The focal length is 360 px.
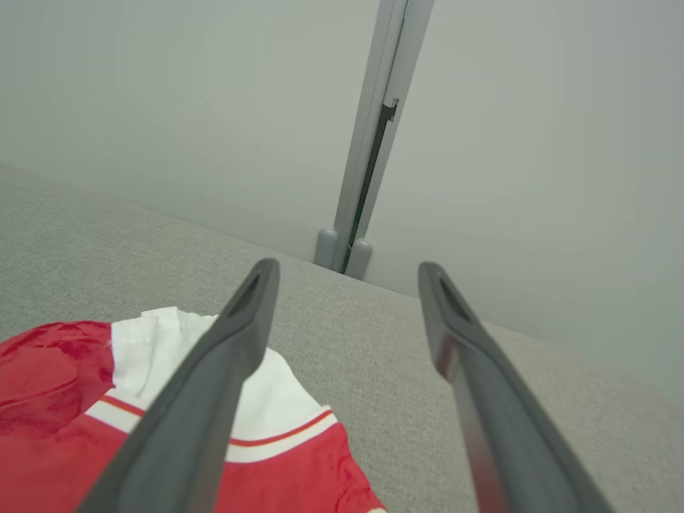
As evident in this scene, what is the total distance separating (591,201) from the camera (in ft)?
1.679

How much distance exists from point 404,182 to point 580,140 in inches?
10.07

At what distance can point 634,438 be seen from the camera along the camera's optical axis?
302 mm

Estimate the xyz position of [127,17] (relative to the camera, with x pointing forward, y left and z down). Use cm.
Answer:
(56.5, 34.8, -38.8)

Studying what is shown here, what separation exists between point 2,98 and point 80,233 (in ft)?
2.174

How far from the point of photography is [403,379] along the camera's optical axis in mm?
300

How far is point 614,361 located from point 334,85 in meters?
0.707

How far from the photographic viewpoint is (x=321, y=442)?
23.4 centimetres

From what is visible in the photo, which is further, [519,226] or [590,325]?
[590,325]

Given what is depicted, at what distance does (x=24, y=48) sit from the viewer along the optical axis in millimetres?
656

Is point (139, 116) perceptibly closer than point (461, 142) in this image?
No

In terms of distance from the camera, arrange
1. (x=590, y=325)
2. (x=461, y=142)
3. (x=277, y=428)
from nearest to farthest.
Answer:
(x=277, y=428), (x=461, y=142), (x=590, y=325)

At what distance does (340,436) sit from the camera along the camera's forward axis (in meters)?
0.241

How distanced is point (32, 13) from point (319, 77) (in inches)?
21.59

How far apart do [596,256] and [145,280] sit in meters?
0.633

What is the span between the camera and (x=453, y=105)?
499mm

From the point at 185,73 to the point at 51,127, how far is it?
1.263ft

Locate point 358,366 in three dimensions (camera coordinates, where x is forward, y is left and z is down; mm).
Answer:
(300, -14, 93)

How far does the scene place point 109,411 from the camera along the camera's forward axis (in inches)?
7.53

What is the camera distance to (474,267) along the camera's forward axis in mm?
633

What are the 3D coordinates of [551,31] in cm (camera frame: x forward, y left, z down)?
(41.8, -25.8, -27.8)

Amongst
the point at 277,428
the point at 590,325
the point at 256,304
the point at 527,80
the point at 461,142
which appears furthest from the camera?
the point at 590,325

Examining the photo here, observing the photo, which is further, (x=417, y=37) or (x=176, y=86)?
(x=176, y=86)
